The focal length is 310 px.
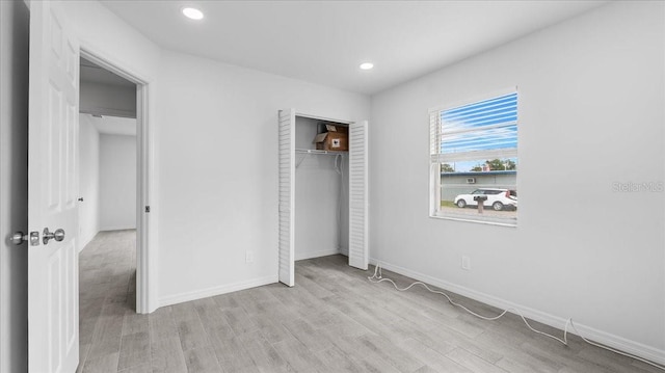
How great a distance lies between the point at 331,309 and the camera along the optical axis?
9.24ft

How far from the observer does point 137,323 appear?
2.51 m

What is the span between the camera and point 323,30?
2551 mm

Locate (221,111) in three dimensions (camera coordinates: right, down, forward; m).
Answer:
(-1.13, -0.77, 3.17)

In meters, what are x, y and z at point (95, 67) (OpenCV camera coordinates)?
(-2.43, -1.22, 3.17)

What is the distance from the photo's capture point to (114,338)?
7.48ft

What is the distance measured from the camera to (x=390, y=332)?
2.37 meters

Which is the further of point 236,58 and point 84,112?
point 84,112

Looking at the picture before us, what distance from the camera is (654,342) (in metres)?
2.00

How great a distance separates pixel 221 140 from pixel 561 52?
307 centimetres

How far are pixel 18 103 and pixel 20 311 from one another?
93cm

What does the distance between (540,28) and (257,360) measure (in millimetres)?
3279

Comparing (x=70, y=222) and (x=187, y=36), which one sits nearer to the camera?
(x=70, y=222)

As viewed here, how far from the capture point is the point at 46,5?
50.2 inches

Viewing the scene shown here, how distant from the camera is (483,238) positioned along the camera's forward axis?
9.72ft

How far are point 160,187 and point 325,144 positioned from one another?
2.17 meters

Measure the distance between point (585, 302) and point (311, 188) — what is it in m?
3.33

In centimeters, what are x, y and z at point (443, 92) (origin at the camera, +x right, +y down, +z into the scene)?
(119, -101, 334)

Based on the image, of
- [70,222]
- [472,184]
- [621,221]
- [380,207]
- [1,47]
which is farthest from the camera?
[380,207]

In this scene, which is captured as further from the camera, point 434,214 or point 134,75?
point 434,214

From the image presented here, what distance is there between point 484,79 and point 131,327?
375 centimetres

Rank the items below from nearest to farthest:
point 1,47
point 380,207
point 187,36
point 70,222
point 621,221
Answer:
point 1,47 < point 70,222 < point 621,221 < point 187,36 < point 380,207

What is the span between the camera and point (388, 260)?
407 centimetres
